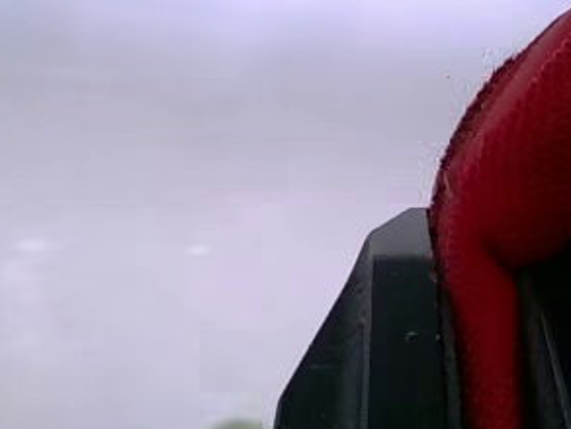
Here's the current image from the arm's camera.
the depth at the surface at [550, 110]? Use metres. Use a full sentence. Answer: The surface at [550, 110] is at a depth of 0.064 metres.
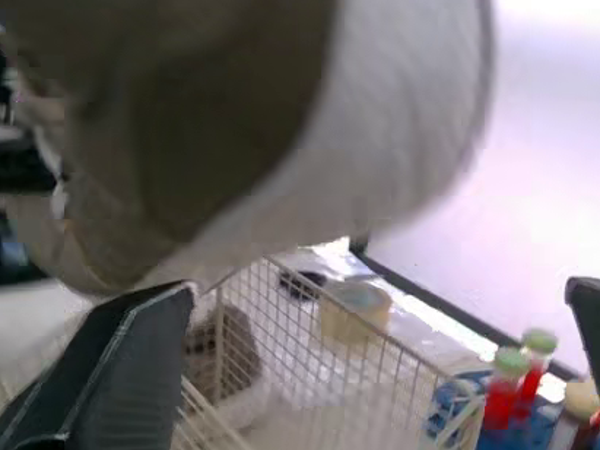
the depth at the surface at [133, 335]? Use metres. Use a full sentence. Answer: The surface at [133, 335] is at a depth of 0.079 metres.
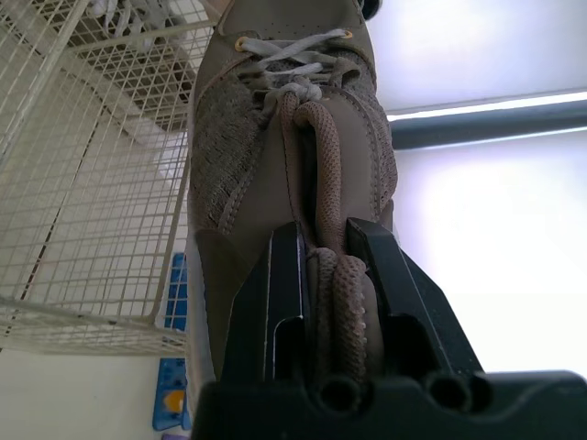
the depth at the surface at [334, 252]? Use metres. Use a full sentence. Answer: The surface at [334, 252] is at a depth of 0.082 metres.
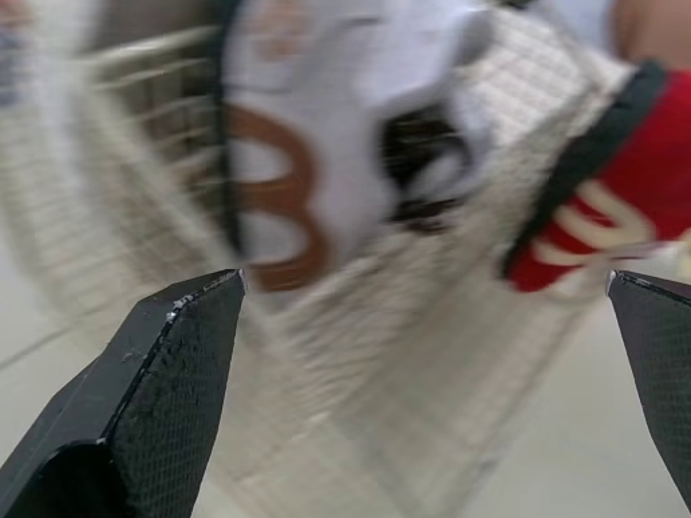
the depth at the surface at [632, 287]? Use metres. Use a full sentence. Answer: The surface at [632, 287] is at a depth of 0.092 metres.
